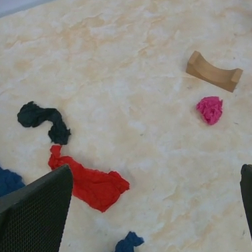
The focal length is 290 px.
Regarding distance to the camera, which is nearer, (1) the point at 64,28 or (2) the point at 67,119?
(2) the point at 67,119

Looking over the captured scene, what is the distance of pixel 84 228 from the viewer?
1.147ft

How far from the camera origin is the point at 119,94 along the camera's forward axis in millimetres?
426

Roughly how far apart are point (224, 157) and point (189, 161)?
0.05 meters

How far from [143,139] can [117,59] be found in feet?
0.46

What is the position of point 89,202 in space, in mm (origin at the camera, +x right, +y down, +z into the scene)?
(-44, 93, 356)

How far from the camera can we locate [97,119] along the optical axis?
1.355 ft

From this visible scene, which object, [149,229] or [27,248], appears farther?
[149,229]

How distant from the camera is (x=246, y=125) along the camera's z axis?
37.9cm

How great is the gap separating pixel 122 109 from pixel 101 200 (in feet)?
0.43

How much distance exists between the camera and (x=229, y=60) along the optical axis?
428mm

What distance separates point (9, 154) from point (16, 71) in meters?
0.14

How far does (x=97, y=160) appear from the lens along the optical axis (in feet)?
1.27

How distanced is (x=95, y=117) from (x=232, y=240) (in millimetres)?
240

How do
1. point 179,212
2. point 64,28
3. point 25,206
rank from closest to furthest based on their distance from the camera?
point 25,206 < point 179,212 < point 64,28

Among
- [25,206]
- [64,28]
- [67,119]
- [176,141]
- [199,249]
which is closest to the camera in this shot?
[25,206]

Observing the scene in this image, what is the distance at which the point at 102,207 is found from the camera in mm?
352

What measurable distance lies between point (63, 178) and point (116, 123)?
0.27 meters

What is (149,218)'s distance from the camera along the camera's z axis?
34.4cm

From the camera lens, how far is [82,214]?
35.7 cm

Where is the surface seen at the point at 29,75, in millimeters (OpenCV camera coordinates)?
(-146, -77, 462)

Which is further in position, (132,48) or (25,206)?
(132,48)

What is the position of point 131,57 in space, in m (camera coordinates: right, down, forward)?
(0.009, -0.106, 0.453)
